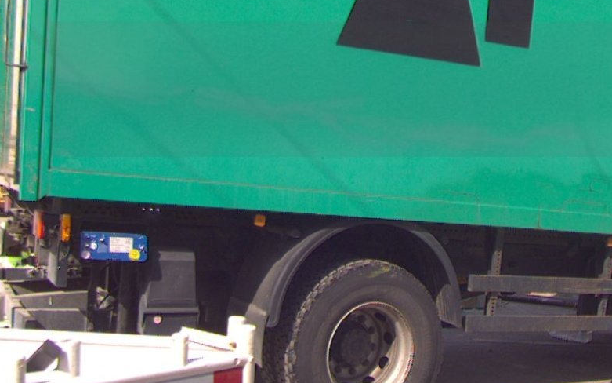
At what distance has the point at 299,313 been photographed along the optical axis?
13.8 feet

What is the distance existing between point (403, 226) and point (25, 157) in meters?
2.44

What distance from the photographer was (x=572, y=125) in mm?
5066

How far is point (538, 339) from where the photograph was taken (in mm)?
6963

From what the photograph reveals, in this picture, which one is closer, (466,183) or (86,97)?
(86,97)

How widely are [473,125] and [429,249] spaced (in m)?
0.83

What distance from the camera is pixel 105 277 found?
13.0 ft

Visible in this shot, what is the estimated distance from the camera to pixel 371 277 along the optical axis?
4.54m

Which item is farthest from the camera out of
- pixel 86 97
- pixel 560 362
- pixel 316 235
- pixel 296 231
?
pixel 560 362

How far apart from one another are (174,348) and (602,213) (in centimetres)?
329

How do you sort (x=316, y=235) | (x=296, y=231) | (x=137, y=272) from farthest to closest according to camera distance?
(x=316, y=235) > (x=296, y=231) > (x=137, y=272)

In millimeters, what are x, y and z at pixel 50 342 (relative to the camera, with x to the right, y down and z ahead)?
(-2014, 1146, 6093)

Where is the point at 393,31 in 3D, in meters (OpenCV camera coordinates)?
(0.50, -0.87, 4.41)

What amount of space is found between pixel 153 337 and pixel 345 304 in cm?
226

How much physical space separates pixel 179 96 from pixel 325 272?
4.05 ft

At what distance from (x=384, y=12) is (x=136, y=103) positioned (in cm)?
149

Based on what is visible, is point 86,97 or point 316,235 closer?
point 86,97

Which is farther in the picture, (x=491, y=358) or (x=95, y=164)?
(x=491, y=358)

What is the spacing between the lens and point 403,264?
459 centimetres

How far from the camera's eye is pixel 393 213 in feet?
16.5

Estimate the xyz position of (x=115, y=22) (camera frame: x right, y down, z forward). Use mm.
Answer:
(-907, -772, 3770)

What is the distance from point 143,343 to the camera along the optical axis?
19.9 feet

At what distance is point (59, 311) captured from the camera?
3884 millimetres
